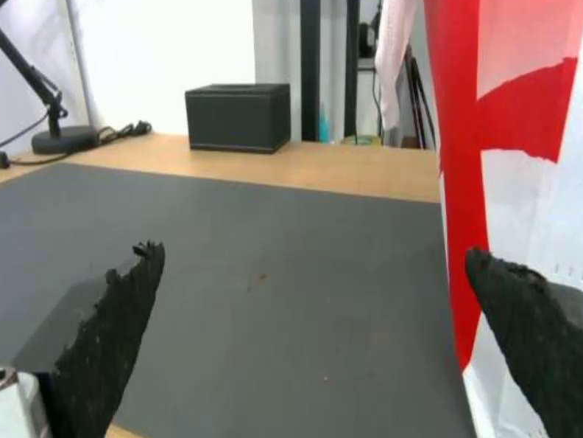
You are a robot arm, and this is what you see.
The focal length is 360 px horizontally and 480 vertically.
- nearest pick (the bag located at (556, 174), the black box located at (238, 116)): bag
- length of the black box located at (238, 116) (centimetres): 22.7
